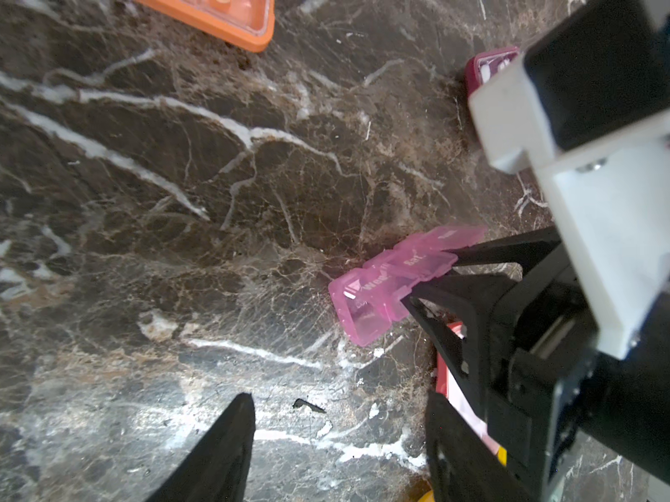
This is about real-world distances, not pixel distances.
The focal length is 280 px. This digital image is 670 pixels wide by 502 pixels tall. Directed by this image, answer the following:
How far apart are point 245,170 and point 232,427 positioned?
118mm

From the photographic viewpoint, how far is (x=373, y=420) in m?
0.20

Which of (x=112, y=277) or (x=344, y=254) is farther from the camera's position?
(x=344, y=254)

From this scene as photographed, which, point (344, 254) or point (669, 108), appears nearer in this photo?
point (669, 108)

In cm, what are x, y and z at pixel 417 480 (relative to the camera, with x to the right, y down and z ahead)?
(6.7, 17.4, 22.7)

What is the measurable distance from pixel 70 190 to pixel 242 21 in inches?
4.18

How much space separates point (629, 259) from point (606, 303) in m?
0.02

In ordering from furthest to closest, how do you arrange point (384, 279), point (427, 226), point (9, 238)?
1. point (427, 226)
2. point (384, 279)
3. point (9, 238)

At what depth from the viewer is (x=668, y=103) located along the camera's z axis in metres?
0.06

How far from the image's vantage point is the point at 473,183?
0.797 ft

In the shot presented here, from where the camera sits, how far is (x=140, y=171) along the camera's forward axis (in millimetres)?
133

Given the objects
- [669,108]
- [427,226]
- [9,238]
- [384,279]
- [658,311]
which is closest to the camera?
[669,108]

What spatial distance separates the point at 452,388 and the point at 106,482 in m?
0.22

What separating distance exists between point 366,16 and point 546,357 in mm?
208

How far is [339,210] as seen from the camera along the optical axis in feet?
0.60

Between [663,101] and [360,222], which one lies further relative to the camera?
[360,222]

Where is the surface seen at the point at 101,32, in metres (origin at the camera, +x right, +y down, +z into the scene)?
(-0.102, -0.090, 0.124)

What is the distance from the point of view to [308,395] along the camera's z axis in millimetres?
179

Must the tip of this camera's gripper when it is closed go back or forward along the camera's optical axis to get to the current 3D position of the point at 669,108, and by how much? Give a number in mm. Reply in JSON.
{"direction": "back", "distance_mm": 33}

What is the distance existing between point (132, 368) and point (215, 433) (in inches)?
3.44

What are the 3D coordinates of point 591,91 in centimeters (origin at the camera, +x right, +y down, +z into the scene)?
(6.6, -3.8, 7.1)

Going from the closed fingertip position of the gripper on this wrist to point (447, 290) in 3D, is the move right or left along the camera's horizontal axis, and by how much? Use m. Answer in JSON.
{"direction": "right", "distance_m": 0.051}

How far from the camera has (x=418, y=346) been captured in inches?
8.71

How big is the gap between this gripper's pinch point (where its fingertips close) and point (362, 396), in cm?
11.4

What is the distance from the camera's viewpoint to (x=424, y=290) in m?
0.15

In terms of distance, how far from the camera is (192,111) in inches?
5.59

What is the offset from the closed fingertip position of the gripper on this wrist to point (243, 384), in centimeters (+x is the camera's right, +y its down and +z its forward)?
(-5.3, 2.0, 6.4)
